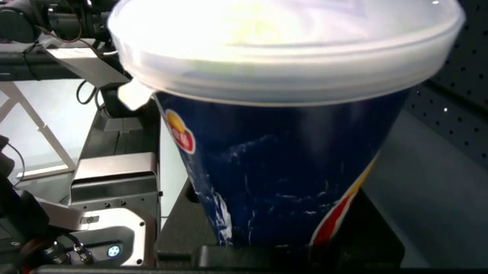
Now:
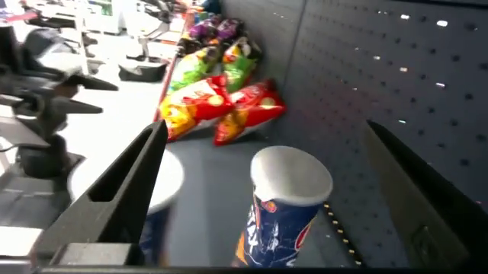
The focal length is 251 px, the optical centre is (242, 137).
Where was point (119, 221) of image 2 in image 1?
on the gripper
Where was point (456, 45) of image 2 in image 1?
out of view
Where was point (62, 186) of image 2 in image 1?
[147, 121]
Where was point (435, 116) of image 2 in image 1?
out of view
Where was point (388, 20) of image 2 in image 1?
out of view
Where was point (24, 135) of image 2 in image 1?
[107, 75]
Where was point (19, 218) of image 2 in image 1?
[129, 148]
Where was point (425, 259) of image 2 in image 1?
on the gripper
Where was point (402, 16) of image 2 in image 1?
out of view
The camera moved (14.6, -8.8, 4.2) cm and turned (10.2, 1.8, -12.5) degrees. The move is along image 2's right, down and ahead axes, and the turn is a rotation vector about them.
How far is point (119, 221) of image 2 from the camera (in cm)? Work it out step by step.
Same point in image 1: it moves with the camera, so can't triangulate
Depth by eye ~ 7.8 cm
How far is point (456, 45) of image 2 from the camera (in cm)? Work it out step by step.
Same point in image 1: out of view, so can't triangulate
Depth by eye ~ 24.3 cm
